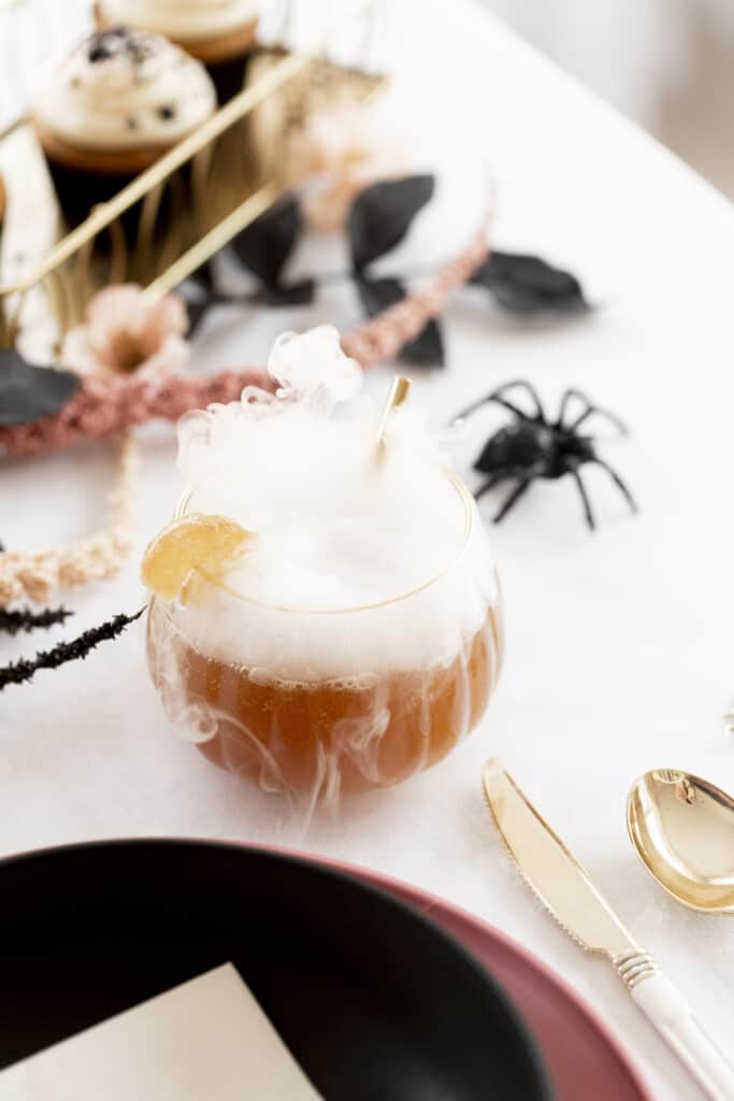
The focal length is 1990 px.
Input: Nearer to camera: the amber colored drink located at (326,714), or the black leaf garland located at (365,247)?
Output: The amber colored drink.
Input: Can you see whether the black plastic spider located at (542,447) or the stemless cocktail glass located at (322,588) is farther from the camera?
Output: The black plastic spider.
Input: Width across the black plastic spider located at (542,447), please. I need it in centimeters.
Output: 4.9 centimeters.
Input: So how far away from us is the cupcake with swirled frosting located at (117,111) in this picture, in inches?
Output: 28.2 inches.
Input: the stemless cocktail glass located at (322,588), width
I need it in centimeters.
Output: 8.8 centimeters.
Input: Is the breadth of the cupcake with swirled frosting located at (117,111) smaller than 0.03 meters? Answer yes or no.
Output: No.
